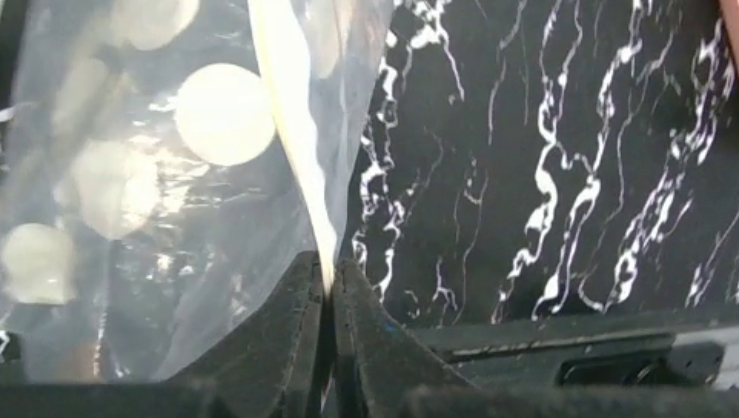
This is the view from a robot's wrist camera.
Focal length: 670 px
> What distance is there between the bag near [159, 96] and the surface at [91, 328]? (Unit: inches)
The distance from the bag near [159, 96] to the surface at [91, 328] is 4.9 in.
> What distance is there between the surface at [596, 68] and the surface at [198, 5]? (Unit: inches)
The distance from the surface at [596, 68] to the surface at [198, 5] is 10.9 in.
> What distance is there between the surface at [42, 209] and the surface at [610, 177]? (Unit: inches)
The distance from the surface at [42, 209] to the surface at [610, 177] is 15.0 in.
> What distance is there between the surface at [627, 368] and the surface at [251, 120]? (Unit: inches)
The distance from the surface at [627, 368] to the surface at [251, 120] is 16.0 in.
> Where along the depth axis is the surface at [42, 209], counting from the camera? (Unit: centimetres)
The camera is separated from the surface at [42, 209] by 31.3 cm.
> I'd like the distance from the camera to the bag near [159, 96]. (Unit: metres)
The estimated depth of the bag near [159, 96] from the camera is 0.308 m.
